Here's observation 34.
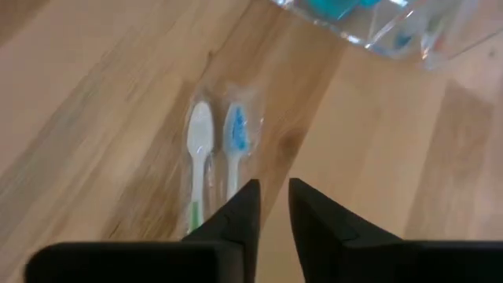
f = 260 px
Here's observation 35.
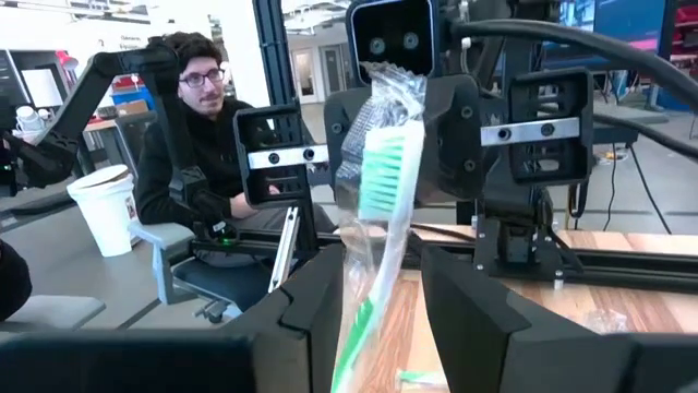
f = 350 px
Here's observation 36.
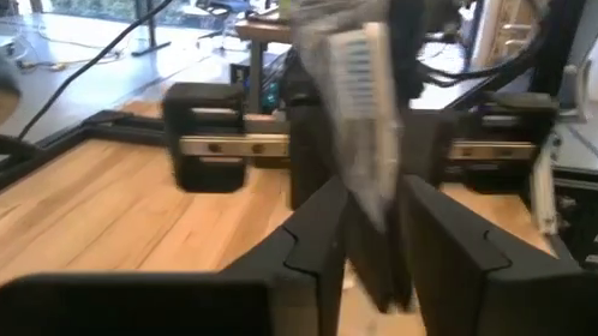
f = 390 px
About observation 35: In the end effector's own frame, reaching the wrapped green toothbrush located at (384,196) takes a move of 0.0 centimeters to the right, 1.8 centimeters up and 0.4 centimeters forward.
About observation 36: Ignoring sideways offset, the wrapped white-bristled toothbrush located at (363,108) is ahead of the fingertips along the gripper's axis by 1.1 centimeters.
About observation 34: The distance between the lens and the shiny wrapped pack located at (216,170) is 14.9 centimeters.
